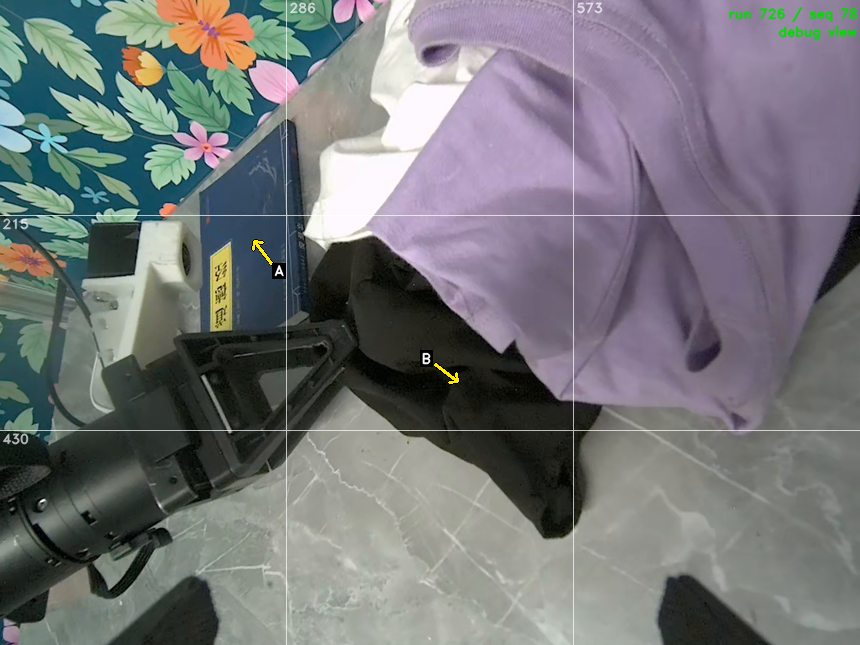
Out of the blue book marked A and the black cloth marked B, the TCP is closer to the black cloth.
